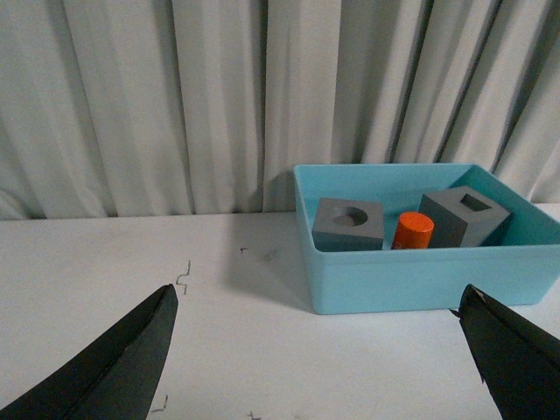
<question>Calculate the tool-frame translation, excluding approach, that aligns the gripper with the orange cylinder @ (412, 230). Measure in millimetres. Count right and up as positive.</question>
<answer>(163, -172)</answer>
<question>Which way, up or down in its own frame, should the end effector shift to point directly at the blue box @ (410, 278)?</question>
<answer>down</answer>
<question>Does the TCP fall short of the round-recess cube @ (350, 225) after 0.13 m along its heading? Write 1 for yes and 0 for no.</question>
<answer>1</answer>
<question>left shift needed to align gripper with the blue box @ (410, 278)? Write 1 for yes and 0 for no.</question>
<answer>0</answer>
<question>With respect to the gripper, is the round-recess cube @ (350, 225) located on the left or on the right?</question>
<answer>right</answer>
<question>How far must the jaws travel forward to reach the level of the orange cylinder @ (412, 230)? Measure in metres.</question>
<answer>0.301</answer>
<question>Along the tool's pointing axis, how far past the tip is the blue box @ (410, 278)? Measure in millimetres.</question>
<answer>235</answer>
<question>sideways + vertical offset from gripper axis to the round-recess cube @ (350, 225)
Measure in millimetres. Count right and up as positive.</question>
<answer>(87, -179)</answer>
